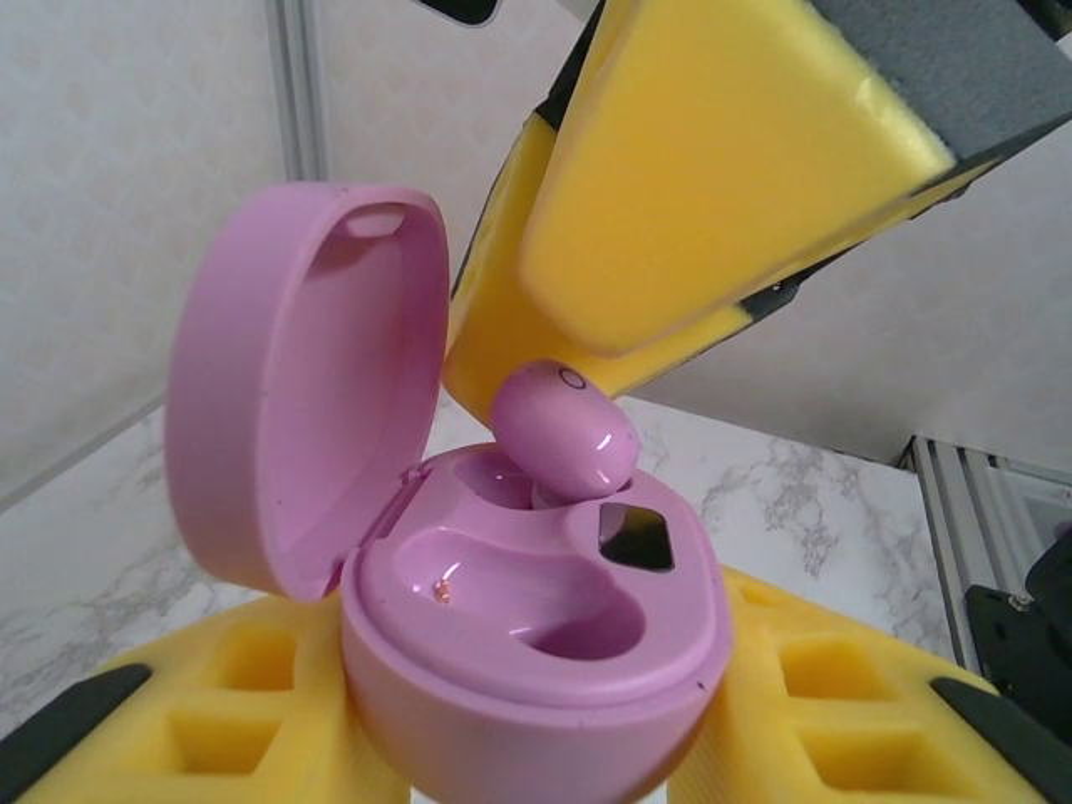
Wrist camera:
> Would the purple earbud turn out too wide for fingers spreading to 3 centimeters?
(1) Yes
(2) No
(2) No
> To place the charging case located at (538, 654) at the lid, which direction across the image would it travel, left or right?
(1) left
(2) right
(1) left
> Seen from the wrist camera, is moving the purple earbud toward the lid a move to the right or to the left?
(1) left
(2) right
(1) left
